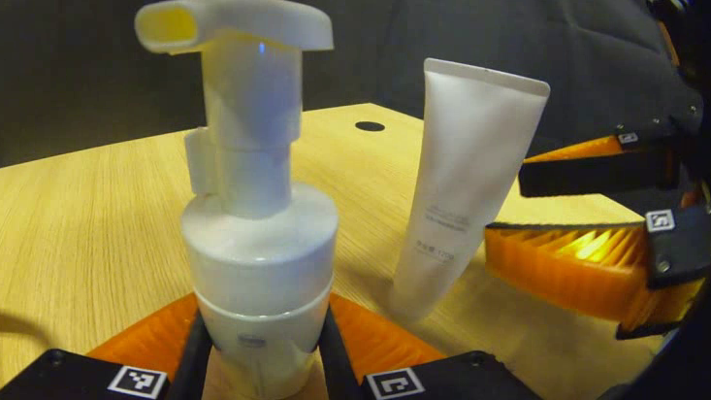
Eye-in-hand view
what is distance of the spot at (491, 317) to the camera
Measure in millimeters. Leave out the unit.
226
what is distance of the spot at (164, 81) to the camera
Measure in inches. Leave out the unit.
15.1
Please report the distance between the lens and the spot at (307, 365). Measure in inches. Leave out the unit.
5.1
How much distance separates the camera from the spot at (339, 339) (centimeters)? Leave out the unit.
10.9
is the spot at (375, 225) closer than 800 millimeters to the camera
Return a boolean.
True
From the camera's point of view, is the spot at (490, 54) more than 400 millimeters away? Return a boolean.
True
